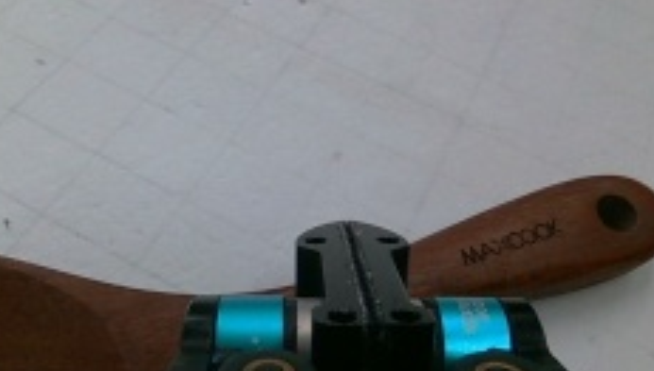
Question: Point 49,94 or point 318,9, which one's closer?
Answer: Between point 318,9 and point 49,94, the one more in the foreground is point 49,94.

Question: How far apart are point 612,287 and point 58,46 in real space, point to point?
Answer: From point 612,287 to point 58,46 it is 5.8 in.

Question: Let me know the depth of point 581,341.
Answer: Seen from the camera, point 581,341 lies at a depth of 5.3 in.

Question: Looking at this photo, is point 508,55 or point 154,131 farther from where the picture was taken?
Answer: Of point 508,55 and point 154,131, the one sitting further away is point 508,55.

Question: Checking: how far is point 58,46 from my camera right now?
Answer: The camera is separated from point 58,46 by 6.2 in.

